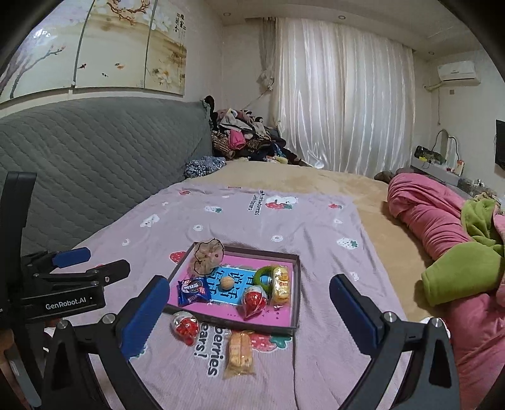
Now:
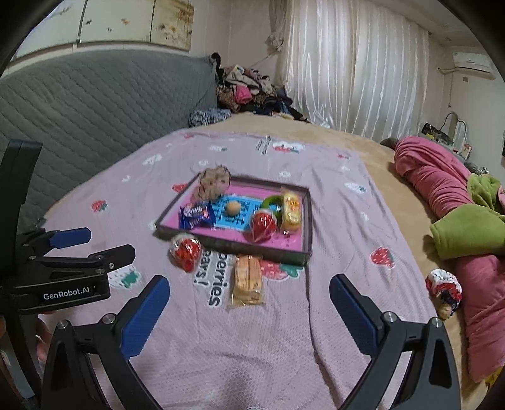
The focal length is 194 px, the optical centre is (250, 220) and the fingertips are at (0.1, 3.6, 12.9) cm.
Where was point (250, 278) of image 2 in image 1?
[242, 354]
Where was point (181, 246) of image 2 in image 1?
[181, 325]
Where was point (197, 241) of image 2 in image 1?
[195, 319]
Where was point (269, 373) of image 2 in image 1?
out of view
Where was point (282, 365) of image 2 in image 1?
out of view
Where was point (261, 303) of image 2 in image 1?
[252, 373]
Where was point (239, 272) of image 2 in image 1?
[232, 348]
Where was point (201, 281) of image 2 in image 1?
[200, 354]
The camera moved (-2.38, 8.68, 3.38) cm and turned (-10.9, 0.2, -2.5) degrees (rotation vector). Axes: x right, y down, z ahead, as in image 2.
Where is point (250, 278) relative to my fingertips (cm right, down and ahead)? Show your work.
Same point in image 1: (242, 354)
Lens distortion: too large to triangulate
Depth ≈ 27.5 cm
Right of the camera ≈ 0.0 cm
Down from the camera ≈ 8.4 cm
Offset = (right, down, depth) - fingertips = (0.0, 8.4, 27.5) - (0.1, 3.6, 12.9) = (-0.1, 4.8, 14.6) cm
Would the fingertips close on that exact spot? no
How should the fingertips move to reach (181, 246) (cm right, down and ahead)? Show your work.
Same point in image 1: (181, 325)
Lens distortion: too large to triangulate
Depth ≈ 30.8 cm
Right of the camera ≈ -11.7 cm
Down from the camera ≈ 4.4 cm
Offset = (right, down, depth) - fingertips = (-11.7, 4.4, 30.8) - (0.1, 3.6, 12.9) = (-11.8, 0.8, 17.9) cm
Would the fingertips close on that exact spot? no
